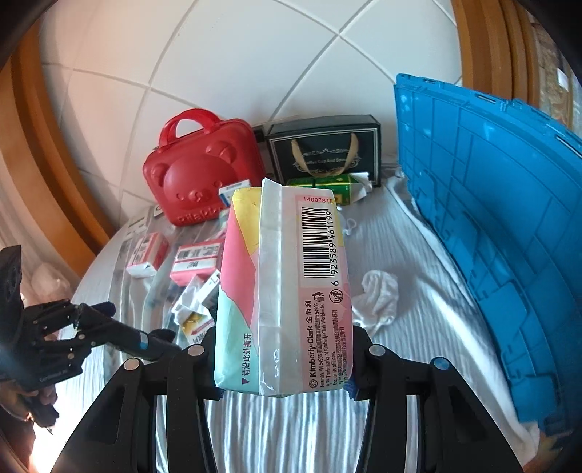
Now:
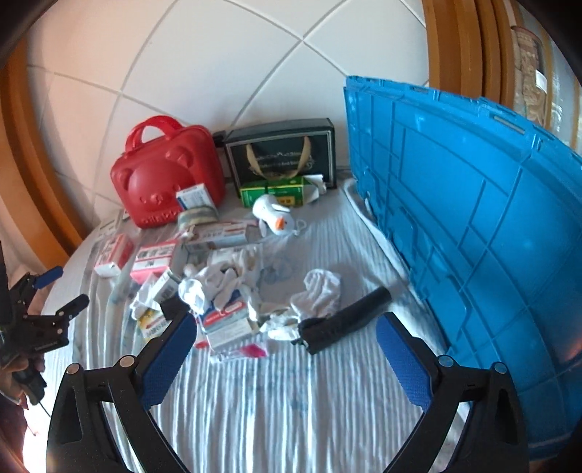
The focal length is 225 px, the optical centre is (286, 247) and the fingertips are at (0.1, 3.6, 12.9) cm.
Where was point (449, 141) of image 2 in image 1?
[520, 156]
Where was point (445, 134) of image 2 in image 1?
[515, 147]
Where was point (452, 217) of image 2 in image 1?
[519, 226]
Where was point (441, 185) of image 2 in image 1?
[509, 195]
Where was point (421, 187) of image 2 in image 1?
[488, 195]
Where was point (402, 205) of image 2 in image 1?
[465, 210]
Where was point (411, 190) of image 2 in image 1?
[477, 196]
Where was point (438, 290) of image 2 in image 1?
[498, 293]
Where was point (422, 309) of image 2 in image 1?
[473, 311]
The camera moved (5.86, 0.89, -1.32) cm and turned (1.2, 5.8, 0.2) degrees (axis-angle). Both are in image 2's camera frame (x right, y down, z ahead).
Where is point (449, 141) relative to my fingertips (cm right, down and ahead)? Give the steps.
In image 1: (520, 156)
Lens distortion: too large to triangulate
Depth ≈ 13.6 cm
Right of the camera ≈ 13.7 cm
Down from the camera ≈ -8.9 cm
Offset = (right, down, depth) − fingertips = (13.7, -8.9, 13.6) − (0.1, 3.6, 12.9) = (13.6, -12.5, 0.7) cm
Between the fingers? no
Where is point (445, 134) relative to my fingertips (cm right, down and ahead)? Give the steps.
In image 1: (515, 147)
Lens distortion: too large to triangulate
Depth ≈ 13.7 cm
Right of the camera ≈ 13.5 cm
Down from the camera ≈ -9.7 cm
Offset = (right, down, depth) − fingertips = (13.5, -9.7, 13.7) − (0.1, 3.6, 12.9) = (13.4, -13.3, 0.8) cm
Between the fingers? no
